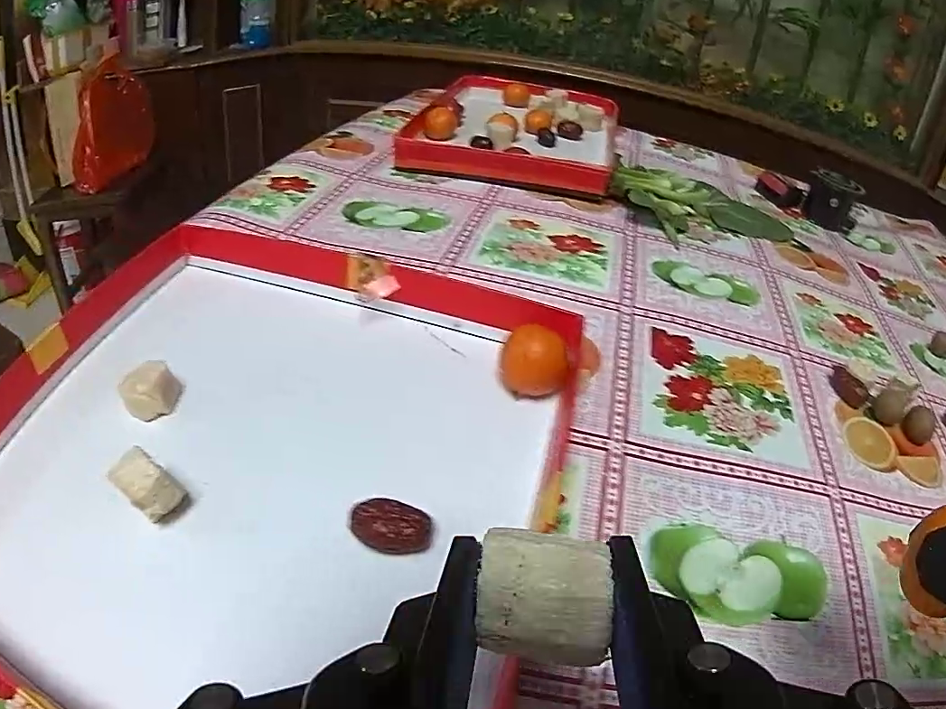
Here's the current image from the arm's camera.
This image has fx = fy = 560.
Dragging the mouse pointer from the orange seen at (536, 359) to the dark red date in this image, which way would it move, left or right? -> left
Compared with the dark red date, which side edge of the frame is the pale cylindrical fruit chunk closer to, left or right? -> right
Pulled directly away from the camera, would the orange seen at (536, 359) lead the way ahead of the pale cylindrical fruit chunk? -> yes
Sorting objects by depth in ascending order, with depth measured from the camera, which comes first, the pale cylindrical fruit chunk or the orange seen at (536, 359)? -> the pale cylindrical fruit chunk
